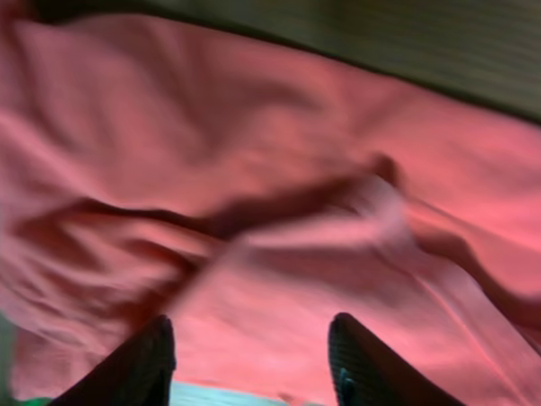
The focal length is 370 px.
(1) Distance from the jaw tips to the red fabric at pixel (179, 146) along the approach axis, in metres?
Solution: 0.081 m
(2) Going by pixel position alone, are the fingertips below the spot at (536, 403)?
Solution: no
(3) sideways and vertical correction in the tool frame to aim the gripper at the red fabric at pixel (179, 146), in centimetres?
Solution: left 3.0 cm / up 2.5 cm
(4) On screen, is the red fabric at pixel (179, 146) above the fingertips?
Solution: yes
